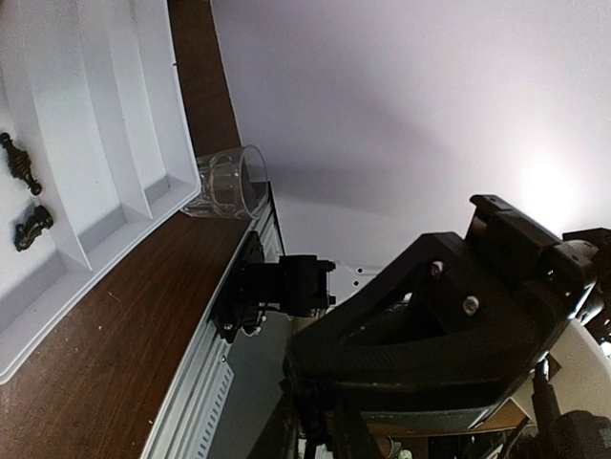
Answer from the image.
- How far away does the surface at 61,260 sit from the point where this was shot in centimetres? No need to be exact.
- 18cm
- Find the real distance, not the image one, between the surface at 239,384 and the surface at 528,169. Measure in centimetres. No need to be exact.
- 65cm
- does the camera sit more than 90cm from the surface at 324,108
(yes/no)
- no
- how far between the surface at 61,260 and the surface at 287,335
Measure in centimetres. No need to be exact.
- 61cm
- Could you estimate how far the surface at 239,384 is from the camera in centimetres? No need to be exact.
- 47cm
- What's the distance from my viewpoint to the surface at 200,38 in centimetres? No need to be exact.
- 37cm
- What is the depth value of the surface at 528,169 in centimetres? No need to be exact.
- 51cm
